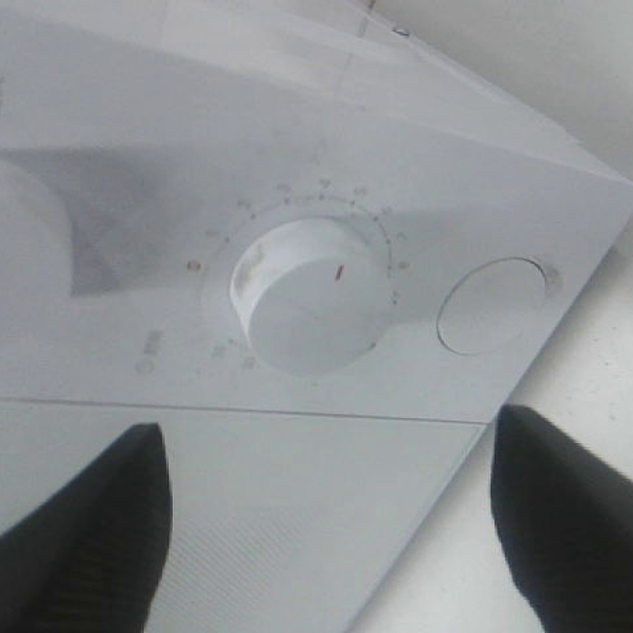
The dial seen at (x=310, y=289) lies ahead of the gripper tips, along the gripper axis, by 4 cm.
